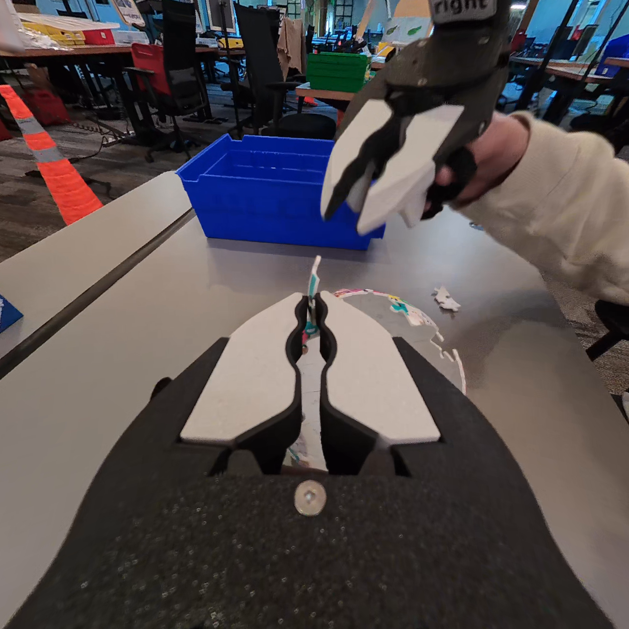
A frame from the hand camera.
Say which is more distant from the camera: pixel column 308, row 116 or pixel column 263, row 171. Pixel column 308, row 116.
Say which is more distant from the camera: pixel column 558, row 496 or pixel column 183, row 110. Pixel column 183, row 110.
Say which is more distant from the camera: pixel column 104, row 95 or pixel column 378, row 202. Pixel column 104, row 95.
Pixel column 568, row 197 — depth, in metres? Approx. 0.237 m.
Next, the distance between pixel column 104, row 95 and pixel column 263, row 171. Report lengths in metres. Approx. 4.769 m.
